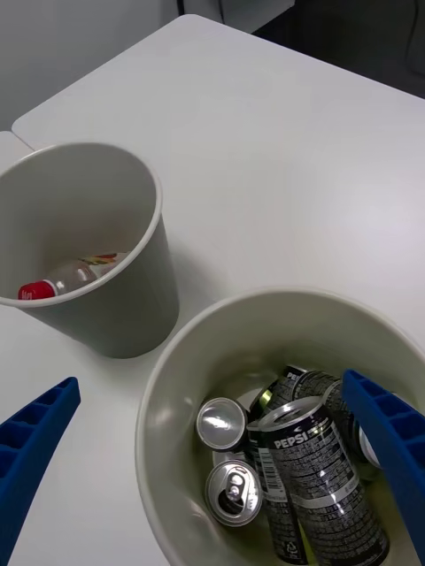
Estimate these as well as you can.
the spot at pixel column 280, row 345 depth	34.8cm.
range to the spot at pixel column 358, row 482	24.6cm.
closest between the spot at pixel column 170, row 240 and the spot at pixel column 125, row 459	The spot at pixel column 125, row 459.
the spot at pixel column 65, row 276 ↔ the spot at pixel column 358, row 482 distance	34.5cm.
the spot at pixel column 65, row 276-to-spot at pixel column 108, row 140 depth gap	33.9cm.
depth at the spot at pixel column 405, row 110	67.8cm.
